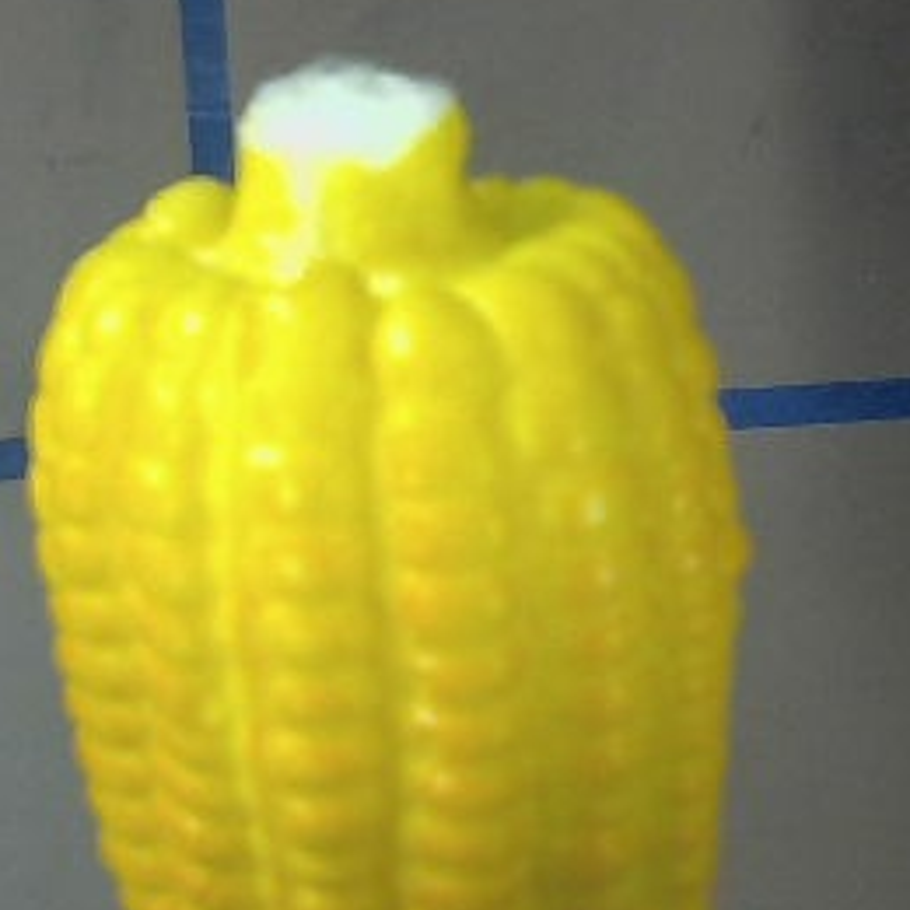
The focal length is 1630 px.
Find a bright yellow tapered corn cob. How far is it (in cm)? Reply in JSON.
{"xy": [390, 540], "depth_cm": 9.9}
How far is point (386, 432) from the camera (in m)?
0.098
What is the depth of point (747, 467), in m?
0.387
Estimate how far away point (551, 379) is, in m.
0.100
